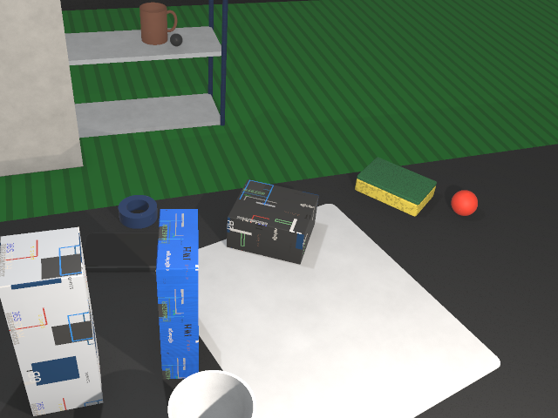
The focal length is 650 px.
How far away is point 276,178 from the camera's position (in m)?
2.140

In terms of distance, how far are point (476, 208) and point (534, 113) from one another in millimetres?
1817

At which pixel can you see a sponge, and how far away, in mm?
(395, 186), 1005 mm

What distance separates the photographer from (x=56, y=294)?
587 millimetres

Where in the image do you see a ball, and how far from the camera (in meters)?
(464, 203), 0.982 meters

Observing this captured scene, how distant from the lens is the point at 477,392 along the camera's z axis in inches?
29.58

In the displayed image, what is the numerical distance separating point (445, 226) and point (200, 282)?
385 mm

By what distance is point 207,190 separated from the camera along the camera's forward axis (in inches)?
81.11

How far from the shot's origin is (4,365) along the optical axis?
28.79 inches

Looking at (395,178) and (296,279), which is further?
(395,178)

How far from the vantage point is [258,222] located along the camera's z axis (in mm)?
871

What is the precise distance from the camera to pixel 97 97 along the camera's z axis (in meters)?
2.454

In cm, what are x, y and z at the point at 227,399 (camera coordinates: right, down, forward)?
(-5.1, 19.0, 64.8)

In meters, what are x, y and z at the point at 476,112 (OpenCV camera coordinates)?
(0.786, -0.384, 2.585)

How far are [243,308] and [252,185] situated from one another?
196 mm

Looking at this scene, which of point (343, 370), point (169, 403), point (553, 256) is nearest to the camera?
point (169, 403)

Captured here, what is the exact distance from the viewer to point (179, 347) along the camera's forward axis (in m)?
0.700

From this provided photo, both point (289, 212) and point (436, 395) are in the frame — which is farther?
point (289, 212)

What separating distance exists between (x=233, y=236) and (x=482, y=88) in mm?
2150

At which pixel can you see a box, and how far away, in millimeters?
(178, 292), 646 millimeters
